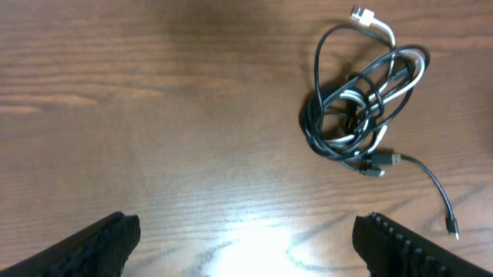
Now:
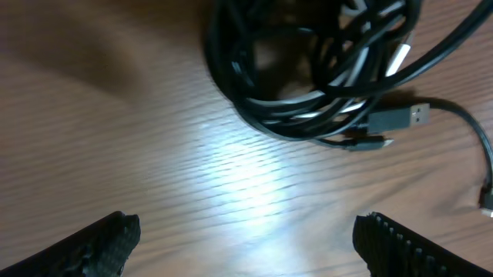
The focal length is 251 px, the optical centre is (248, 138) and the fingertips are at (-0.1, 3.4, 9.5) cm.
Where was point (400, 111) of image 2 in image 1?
[387, 155]
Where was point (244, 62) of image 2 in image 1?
[318, 124]
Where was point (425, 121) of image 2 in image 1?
[400, 163]
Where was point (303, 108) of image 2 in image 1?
[342, 143]
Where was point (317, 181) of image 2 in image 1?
[344, 195]
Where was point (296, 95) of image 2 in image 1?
[339, 138]
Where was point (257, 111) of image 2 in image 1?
[321, 143]
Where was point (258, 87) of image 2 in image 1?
[321, 136]
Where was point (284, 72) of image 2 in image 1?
[331, 133]
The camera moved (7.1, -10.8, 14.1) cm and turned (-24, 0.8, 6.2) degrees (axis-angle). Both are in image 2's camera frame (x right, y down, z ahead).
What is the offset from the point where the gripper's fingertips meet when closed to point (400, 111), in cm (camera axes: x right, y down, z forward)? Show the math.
Same point in image 1: (387, 155)
Lens distortion: small
Corrected for the turn = (387, 155) rotated by (24, -0.8, -6.2) degrees = (388, 30)
Shift in y = 30 - 111 = -81 px
Pixels from centre = 30 - 138 = -108 px
Depth = (focal length · move down - pixels from centre · move ahead) / shift = (251 · (-10.8) - (-108) · 14.1) / (-81) = (-2710.8 - (-1522.8)) / (-81) = -1188 / (-81) = 14.7 cm
Right of the camera = (x - centre x) · depth / focal length = (400 - 248) · 14.7 / 251 = 8.9 cm
Down from the camera = (y - centre y) · depth / focal length = (111 - 138) · 14.7 / 251 = -1.6 cm
Offset = (right, down, depth) - fingertips = (8.9, -1.6, 14.7) - (-0.1, 3.4, 9.5) = (9.0, -5.0, 5.2) cm
Would closing now pinch that exact spot? no
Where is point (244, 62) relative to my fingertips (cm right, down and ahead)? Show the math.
Same point in image 1: (318, 124)
Lens distortion: small
Corrected for the turn = (318, 124) rotated by (24, -0.8, -6.2) degrees = (315, 1)
Shift in x = 315 - 244 = 71 px
Pixels from centre = 315 - 248 = 67 px
Depth = (focal length · move right - pixels from centre · move ahead) / shift = (251 · 7.1 - 67 · 14.1) / 71 = (1782.1 - 944.7) / 71 = 837.4 / 71 = 11.8 cm
Right of the camera = (x - centre x) · depth / focal length = (244 - 248) · 11.8 / 251 = -0.2 cm
Down from the camera = (y - centre y) · depth / focal length = (62 - 138) · 11.8 / 251 = -3.6 cm
Offset = (right, down, depth) - fingertips = (-0.2, -3.6, 11.8) - (-0.1, 3.4, 9.5) = (-0.1, -7.0, 2.3) cm
Would closing now pinch that exact spot? no
